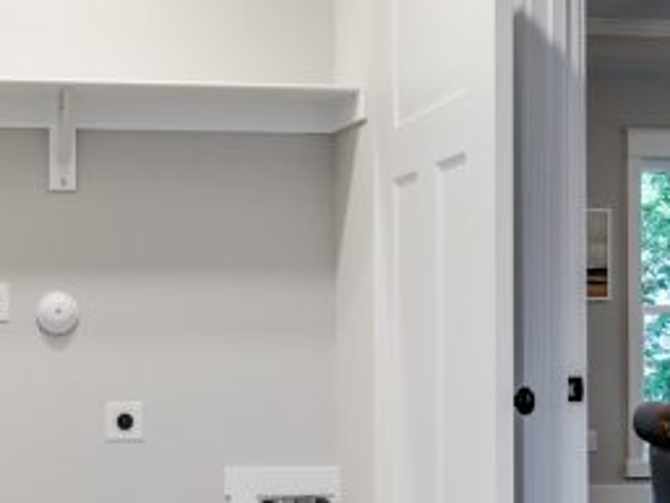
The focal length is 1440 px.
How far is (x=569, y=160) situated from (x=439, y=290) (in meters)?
0.38

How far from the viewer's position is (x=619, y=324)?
7.60m

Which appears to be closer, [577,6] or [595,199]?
[577,6]

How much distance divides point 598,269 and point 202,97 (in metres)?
3.79

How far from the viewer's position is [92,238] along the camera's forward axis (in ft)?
14.0

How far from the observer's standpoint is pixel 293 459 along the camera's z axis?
14.4 ft

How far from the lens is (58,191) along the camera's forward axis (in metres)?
4.24

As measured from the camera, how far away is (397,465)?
9.57 ft

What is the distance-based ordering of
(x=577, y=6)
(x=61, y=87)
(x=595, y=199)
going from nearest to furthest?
1. (x=577, y=6)
2. (x=61, y=87)
3. (x=595, y=199)

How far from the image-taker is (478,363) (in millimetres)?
2427

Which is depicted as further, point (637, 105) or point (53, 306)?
point (637, 105)

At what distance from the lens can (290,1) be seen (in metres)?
4.50

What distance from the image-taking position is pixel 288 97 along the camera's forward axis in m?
4.27

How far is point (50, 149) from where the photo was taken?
4.21 meters

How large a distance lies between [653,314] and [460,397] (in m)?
5.48

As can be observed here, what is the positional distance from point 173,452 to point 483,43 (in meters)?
2.24

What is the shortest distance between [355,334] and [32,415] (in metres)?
0.98

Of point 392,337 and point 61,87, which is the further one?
point 61,87

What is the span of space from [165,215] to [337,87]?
2.11ft

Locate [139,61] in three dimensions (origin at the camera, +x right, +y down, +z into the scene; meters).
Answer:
(-0.60, -0.58, 4.38)

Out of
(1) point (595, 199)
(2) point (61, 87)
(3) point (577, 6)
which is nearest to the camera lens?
(3) point (577, 6)

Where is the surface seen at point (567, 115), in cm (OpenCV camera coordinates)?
(44, -26, 281)

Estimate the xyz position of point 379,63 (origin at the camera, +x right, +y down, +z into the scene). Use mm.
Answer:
(93, -401, 3098)
